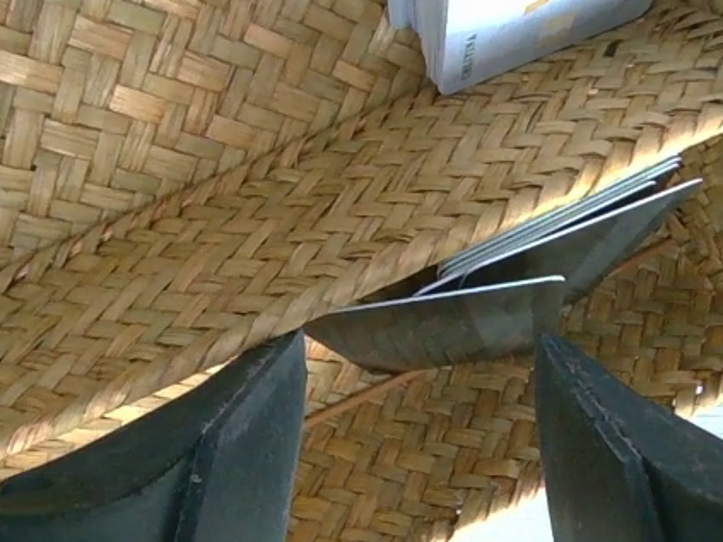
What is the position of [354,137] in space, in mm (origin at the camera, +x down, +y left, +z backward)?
(-30, 1, -169)

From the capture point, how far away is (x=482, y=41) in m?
0.15

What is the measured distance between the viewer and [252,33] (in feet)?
0.52

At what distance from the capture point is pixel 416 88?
0.575 feet

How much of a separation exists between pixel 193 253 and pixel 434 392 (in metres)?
0.09

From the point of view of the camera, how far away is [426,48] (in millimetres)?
163

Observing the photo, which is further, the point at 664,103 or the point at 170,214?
the point at 170,214

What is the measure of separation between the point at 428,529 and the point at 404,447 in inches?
1.14

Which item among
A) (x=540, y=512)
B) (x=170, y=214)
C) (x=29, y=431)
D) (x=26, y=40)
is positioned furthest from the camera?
(x=540, y=512)

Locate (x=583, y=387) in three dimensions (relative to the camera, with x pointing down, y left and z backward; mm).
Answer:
(17, -33, -106)

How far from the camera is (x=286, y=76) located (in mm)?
166

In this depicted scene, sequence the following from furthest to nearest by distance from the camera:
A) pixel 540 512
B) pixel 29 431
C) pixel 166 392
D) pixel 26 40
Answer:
pixel 540 512
pixel 166 392
pixel 26 40
pixel 29 431

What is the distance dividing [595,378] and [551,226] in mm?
40

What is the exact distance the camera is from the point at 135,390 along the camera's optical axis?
128 millimetres

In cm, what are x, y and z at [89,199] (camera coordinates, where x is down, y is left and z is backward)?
(-1.6, 6.0, -17.1)

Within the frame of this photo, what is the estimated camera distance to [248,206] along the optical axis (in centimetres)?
16.3

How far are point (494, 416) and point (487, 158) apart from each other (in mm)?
84

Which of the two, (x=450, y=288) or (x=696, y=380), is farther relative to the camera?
(x=696, y=380)

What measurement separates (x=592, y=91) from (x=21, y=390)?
12.5 cm

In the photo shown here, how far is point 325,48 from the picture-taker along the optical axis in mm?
165

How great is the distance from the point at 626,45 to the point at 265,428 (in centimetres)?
11.5

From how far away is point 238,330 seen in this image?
0.13 meters
